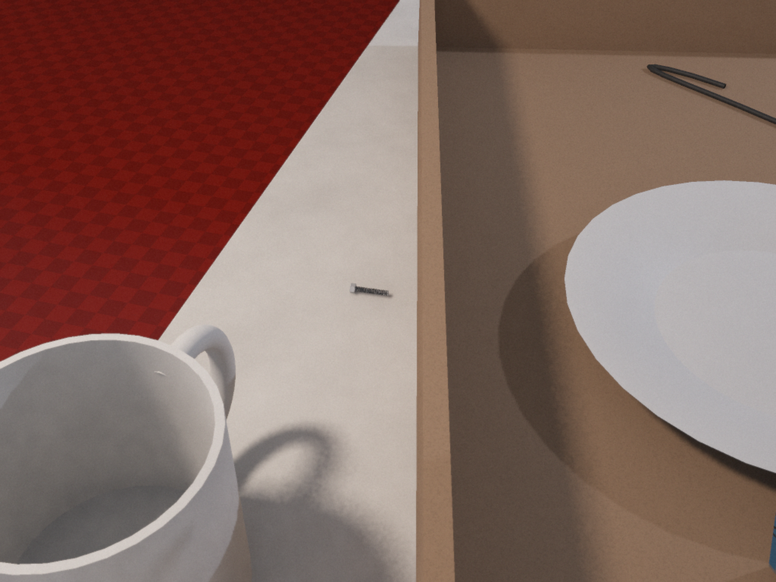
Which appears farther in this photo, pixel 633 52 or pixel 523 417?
pixel 633 52

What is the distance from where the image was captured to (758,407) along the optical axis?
366 millimetres

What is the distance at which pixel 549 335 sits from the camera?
406 millimetres

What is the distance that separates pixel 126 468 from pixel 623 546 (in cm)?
19.5

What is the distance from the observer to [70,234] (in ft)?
5.344

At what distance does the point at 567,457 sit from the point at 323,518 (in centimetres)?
10.5

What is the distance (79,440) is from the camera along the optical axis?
310mm

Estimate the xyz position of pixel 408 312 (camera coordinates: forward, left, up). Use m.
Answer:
(0.422, -0.011, -0.011)

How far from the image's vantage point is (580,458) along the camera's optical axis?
1.144 ft

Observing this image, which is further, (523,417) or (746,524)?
(523,417)

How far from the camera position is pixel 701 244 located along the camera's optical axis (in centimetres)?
45.3

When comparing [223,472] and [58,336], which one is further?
[58,336]

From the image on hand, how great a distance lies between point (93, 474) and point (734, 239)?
1.137 feet

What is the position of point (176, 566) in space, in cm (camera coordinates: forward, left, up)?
(24.1, 6.1, -8.0)

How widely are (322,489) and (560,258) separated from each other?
0.633ft

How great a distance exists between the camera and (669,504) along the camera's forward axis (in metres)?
0.332

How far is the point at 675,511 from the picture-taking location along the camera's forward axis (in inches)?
12.96
